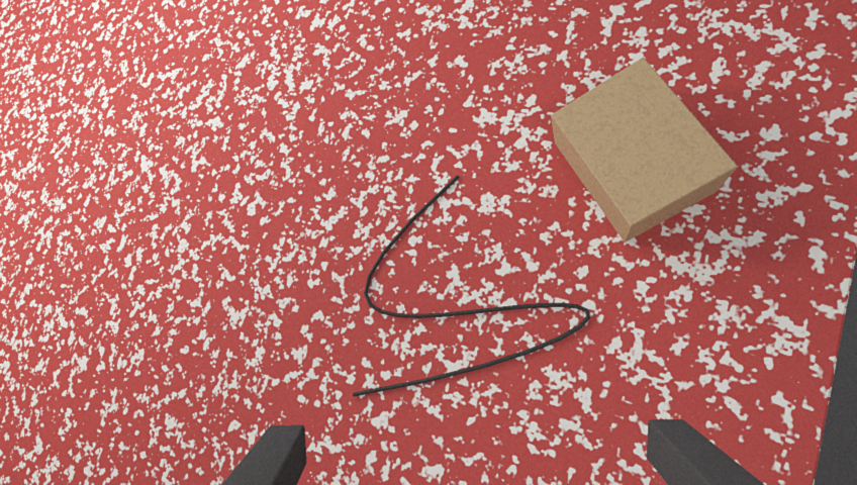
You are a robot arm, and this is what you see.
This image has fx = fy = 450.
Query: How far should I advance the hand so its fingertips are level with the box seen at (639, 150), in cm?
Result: 20.6
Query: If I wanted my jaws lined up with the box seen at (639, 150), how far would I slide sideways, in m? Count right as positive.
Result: +0.130
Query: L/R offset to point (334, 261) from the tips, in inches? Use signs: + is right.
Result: -4.0
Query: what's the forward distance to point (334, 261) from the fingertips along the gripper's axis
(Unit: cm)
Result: 31.1
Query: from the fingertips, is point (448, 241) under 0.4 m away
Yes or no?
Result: yes
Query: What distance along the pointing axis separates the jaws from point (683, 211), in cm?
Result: 23.1
